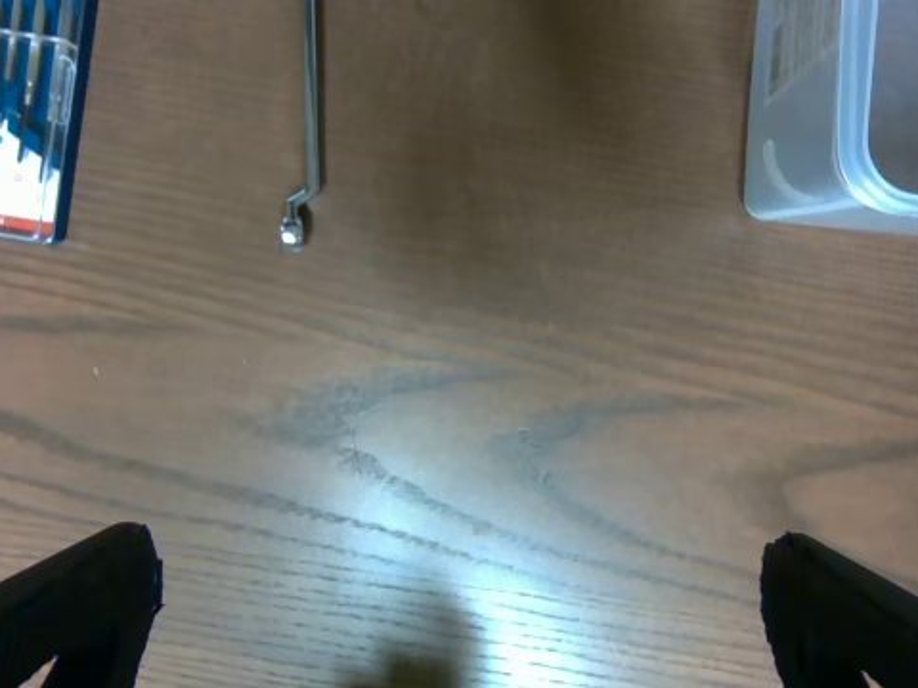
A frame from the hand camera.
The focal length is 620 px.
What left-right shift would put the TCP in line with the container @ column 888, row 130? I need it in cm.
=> 18.6 centimetres right
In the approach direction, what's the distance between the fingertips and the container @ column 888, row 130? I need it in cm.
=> approx. 21.1 centimetres
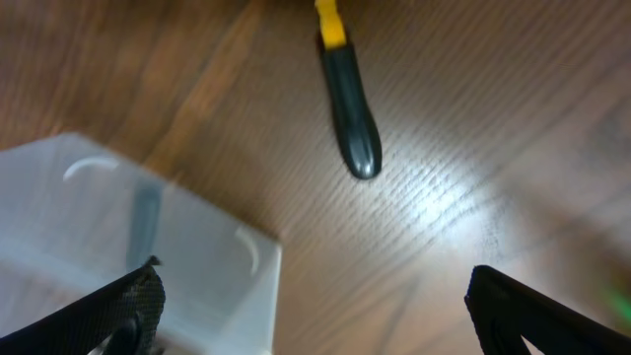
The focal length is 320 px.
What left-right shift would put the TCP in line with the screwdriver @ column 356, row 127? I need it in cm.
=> 2.4 centimetres right
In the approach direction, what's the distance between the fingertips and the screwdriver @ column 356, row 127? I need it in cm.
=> approx. 10.0 centimetres
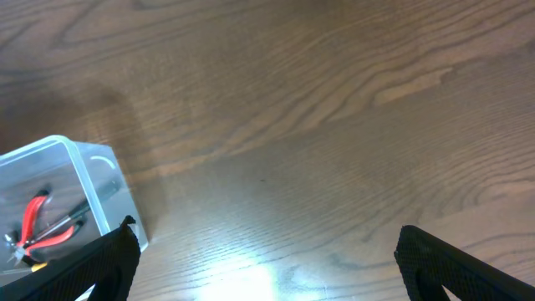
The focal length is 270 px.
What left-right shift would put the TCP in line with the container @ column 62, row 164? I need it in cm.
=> 30.5 centimetres left
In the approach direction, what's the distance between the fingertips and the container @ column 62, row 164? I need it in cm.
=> approx. 28.2 centimetres
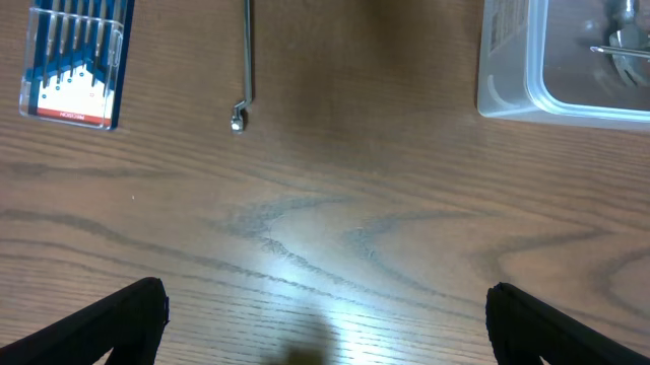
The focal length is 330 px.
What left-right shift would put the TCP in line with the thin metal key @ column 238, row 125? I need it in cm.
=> 7.3 centimetres left
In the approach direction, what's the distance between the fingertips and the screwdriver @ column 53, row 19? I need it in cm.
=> approx. 22.6 centimetres
